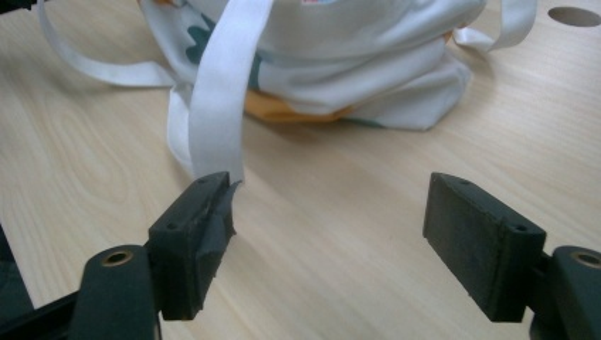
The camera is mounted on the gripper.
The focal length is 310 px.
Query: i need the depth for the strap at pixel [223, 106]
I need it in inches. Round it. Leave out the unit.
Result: 5
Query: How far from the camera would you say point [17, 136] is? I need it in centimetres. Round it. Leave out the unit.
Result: 25
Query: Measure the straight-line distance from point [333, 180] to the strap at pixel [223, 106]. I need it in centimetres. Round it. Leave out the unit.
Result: 10
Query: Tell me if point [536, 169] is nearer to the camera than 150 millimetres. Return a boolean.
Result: False
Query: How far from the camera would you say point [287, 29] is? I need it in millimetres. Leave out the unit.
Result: 159
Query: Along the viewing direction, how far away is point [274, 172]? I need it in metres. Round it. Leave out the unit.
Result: 0.21
